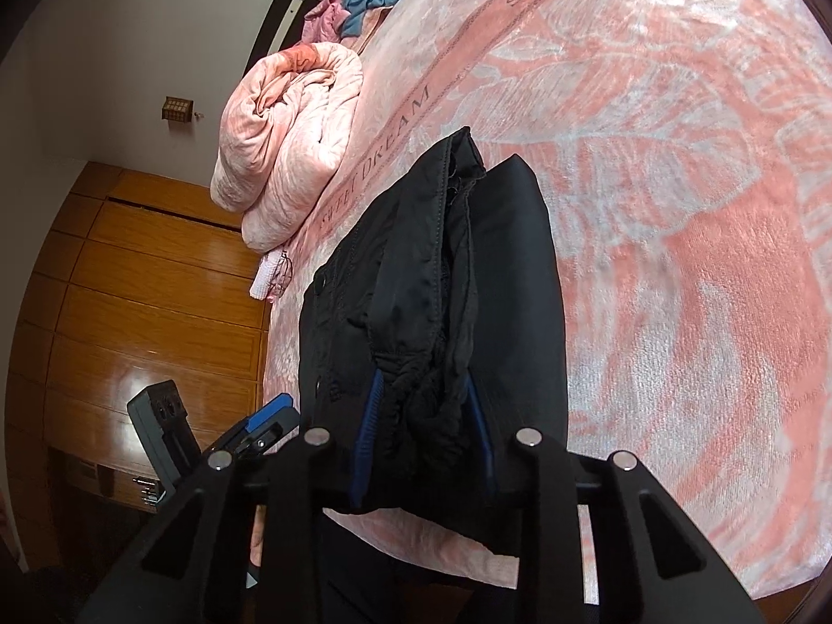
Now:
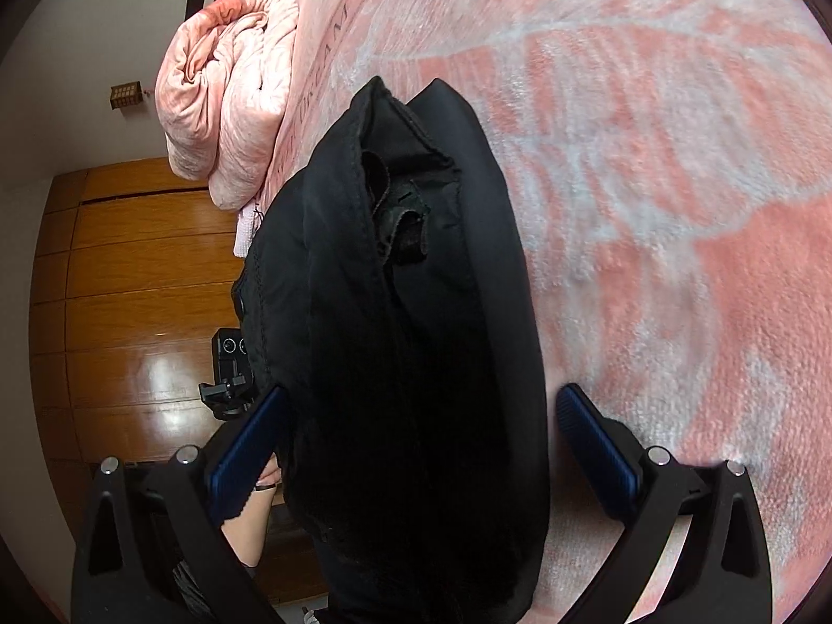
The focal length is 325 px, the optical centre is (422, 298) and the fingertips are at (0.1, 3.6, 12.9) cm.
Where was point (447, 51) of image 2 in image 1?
[523, 141]
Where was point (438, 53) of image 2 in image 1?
[516, 141]
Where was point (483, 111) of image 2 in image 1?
[547, 180]
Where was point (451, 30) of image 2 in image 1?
[528, 127]
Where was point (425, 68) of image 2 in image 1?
[506, 149]
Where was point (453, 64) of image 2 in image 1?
[528, 150]
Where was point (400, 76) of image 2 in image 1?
[484, 152]
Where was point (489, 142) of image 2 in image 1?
[544, 195]
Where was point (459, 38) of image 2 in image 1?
[533, 134]
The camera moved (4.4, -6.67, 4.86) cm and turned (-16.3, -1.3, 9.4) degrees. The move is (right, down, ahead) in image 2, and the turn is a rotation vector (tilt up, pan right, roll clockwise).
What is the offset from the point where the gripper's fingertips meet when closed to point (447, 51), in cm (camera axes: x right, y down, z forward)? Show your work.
Match in image 1: (523, 141)
Lens distortion: too large to triangulate
Depth by eye ~ 12.4 cm
Right of the camera ~ 1.2 cm
Down from the camera ~ -12.0 cm
From the fingertips = (right, down, depth) - fingertips = (1.2, -12.0, 12.4) - (0.1, 3.6, 12.9) = (1.1, -15.6, -0.5) cm
Between the fingers? no
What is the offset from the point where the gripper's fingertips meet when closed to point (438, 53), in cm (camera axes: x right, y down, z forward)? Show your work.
Match in image 1: (516, 141)
Lens distortion: too large to triangulate
Depth by eye ~ 12.9 cm
Right of the camera ~ 0.8 cm
Down from the camera ~ -12.3 cm
From the fingertips = (right, down, depth) - fingertips = (0.8, -12.3, 12.9) - (0.1, 3.6, 12.9) = (0.7, -15.9, 0.0) cm
Between the fingers? no
